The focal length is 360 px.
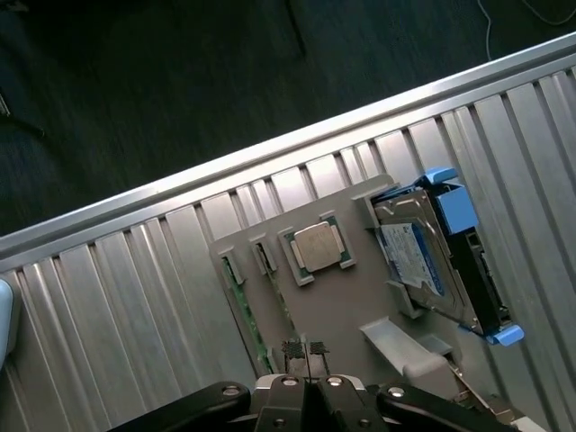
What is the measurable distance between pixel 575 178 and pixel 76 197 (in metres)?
1.316

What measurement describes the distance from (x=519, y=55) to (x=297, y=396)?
1.512 feet

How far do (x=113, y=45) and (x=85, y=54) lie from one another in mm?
105

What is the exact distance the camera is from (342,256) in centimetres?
36.3

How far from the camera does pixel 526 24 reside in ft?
4.338

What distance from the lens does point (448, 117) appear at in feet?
1.280

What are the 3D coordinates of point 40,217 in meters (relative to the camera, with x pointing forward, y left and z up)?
(1.192, 0.841, 0.010)

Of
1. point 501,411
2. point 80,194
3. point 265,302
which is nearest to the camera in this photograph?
point 501,411

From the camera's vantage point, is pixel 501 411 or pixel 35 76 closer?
pixel 501 411

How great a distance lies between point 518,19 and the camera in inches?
52.01

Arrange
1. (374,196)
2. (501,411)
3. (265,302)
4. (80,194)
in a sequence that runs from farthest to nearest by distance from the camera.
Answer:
(80,194)
(265,302)
(374,196)
(501,411)

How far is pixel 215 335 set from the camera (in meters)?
0.372

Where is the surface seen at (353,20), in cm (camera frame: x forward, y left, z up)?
(127.9, -24.0, 72.8)

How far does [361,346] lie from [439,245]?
0.179 meters

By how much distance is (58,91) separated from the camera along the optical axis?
48.09 inches

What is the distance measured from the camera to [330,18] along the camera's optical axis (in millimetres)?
1276

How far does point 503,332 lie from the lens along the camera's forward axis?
0.218 metres

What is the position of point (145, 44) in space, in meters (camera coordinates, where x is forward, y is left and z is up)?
(1.242, 0.502, 0.621)

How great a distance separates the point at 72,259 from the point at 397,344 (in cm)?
33.5

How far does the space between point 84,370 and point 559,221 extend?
54.0 centimetres

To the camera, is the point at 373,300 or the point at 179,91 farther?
the point at 179,91

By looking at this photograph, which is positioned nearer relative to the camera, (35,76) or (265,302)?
(265,302)

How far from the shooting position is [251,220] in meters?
0.378
